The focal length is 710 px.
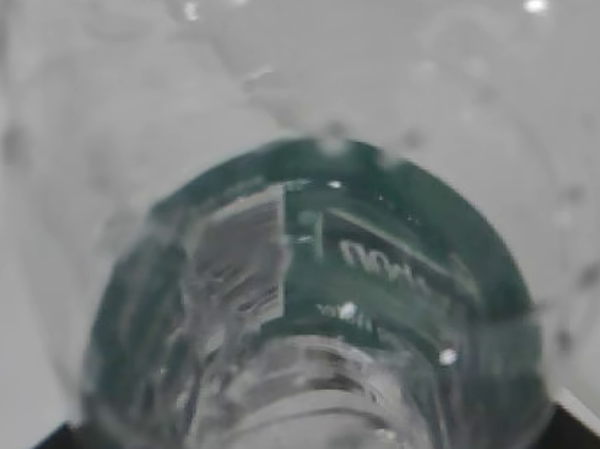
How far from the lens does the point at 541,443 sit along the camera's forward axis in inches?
3.40

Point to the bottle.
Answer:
(315, 322)

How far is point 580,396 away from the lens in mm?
495

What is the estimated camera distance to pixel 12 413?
1.128 ft

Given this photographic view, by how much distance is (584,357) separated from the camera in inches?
18.99
